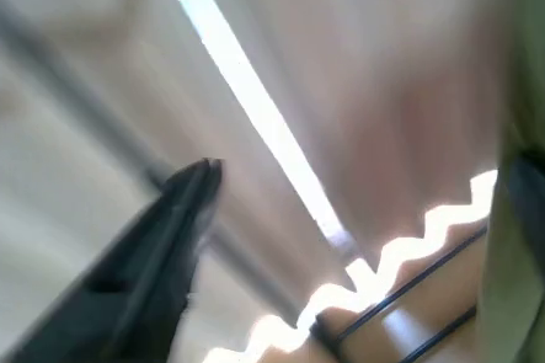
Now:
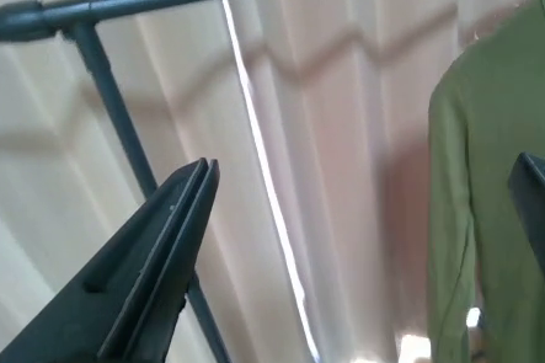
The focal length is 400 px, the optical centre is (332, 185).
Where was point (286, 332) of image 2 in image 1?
[312, 231]
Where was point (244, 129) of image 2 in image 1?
[199, 33]
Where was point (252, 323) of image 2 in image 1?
[276, 230]
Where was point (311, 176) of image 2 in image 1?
[294, 69]
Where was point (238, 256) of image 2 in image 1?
[240, 171]
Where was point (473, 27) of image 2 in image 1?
out of view
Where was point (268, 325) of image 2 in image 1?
[293, 228]
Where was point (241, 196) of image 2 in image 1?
[223, 109]
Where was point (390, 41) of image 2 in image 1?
out of view
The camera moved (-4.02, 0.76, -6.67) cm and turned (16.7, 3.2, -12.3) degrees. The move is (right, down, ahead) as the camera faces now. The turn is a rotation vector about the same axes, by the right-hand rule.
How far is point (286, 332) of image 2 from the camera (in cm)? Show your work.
Match in image 1: (312, 231)
Lens distortion: small
With the camera's turn undone = (312, 231) rotated by (-16.7, -3.2, 12.3) degrees = (264, 348)
Shift in x = 264 − 286 = -22 px
Pixels from centre = 264 − 332 = -68 px
Depth = (focal length × move right − pixels from centre × move ahead) ÷ shift = (400 × (-4.02) − (-68) × (-6.67)) ÷ (-22) = (-1608 − 453.56) ÷ (-22) = -2061.56 ÷ (-22) = 93.7 cm
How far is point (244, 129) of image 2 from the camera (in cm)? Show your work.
Match in image 1: (199, 33)
Lens distortion: small
With the camera's turn undone = (199, 33) rotated by (-16.7, -3.2, 12.3) degrees = (206, 129)
Shift in x = 206 − 244 = -38 px
Pixels from centre = 206 − 332 = -126 px
Depth = (focal length × move right − pixels from centre × move ahead) ÷ shift = (400 × (-4.02) − (-126) × (-6.67)) ÷ (-38) = (-1608 − 840.42) ÷ (-38) = -2448.42 ÷ (-38) = 64.4 cm
